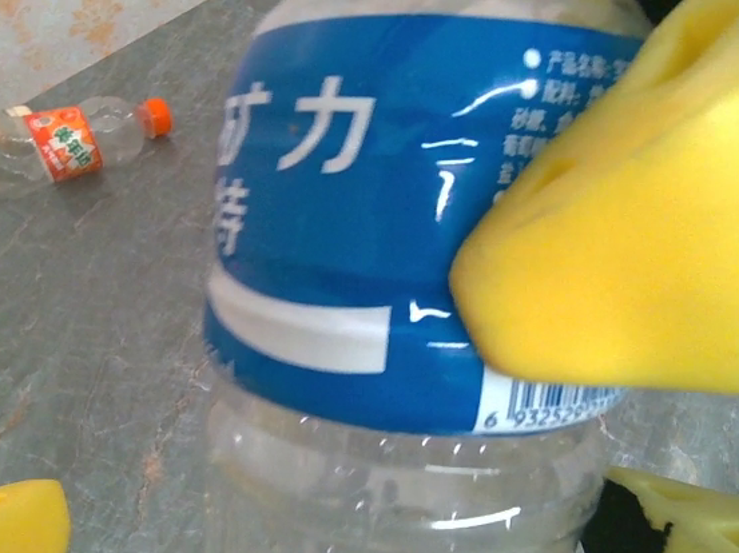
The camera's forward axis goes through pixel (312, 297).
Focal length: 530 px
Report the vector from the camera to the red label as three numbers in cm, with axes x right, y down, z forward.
[-19.4, -12.6, 40.5]

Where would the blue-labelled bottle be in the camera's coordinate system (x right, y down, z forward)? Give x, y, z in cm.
[0.3, -0.6, 5.6]

